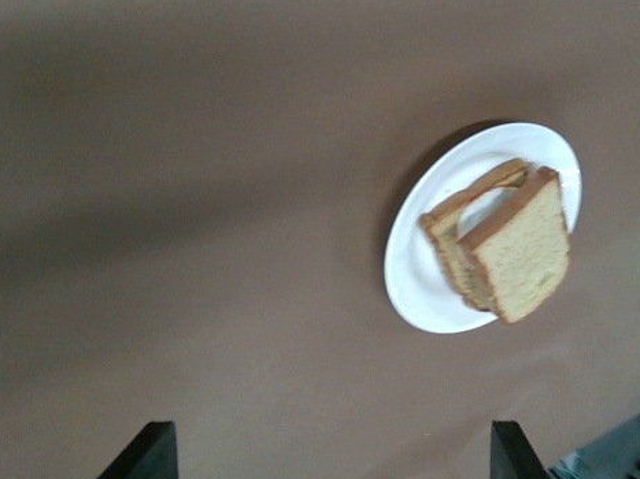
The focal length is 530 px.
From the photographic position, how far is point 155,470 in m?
0.141

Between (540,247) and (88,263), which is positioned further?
(540,247)

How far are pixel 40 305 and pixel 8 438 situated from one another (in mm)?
122

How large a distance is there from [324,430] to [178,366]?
0.646 feet

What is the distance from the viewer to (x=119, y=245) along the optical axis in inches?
15.37

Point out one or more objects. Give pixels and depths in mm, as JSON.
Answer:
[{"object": "plate", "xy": [417, 288], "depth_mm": 509}]

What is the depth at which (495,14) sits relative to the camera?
1.376ft

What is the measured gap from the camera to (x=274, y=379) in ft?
1.682

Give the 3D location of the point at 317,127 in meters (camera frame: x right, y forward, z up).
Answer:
(-0.001, 0.407, 0.085)

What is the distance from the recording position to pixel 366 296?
20.12 inches

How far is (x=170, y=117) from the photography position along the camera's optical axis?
0.362 metres

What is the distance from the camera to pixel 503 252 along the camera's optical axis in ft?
1.506

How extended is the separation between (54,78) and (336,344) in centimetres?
33.0

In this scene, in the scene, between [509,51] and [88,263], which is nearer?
[88,263]

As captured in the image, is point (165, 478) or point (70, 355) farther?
point (70, 355)

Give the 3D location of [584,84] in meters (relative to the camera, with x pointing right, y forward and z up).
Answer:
(0.259, 0.495, 0.153)

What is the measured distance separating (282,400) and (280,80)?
1.021ft

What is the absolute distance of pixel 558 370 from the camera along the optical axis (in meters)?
0.729
